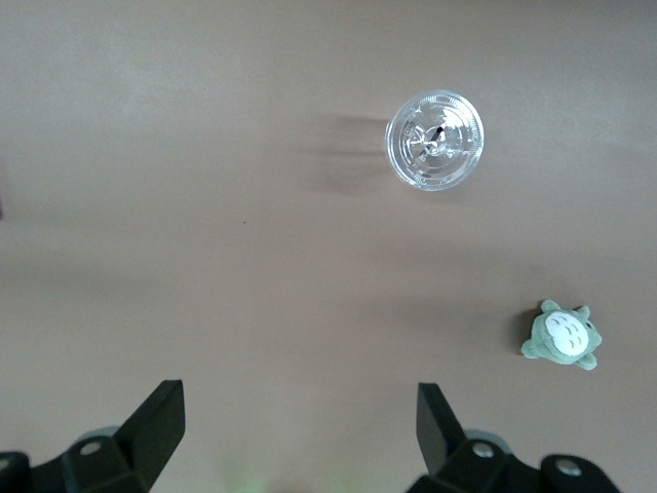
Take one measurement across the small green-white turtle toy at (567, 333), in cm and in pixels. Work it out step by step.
Physical size ≈ 10.3 cm
Endpoints: (532, 327), (600, 340)
Apparent size = √((600 − 532)² + (340 − 327)²) = 69 px
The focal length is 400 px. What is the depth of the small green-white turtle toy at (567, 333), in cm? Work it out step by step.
Distance = focal length × physical size ÷ apparent size = 400 × 10.3 ÷ 69 = 59.7 cm
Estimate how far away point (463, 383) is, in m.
0.631
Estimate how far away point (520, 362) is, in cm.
62.6
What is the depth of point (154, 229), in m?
0.551
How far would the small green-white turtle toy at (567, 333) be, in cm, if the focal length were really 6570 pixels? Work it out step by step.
Distance = focal length × physical size ÷ apparent size = 6570 × 10.3 ÷ 69 = 980.7 cm
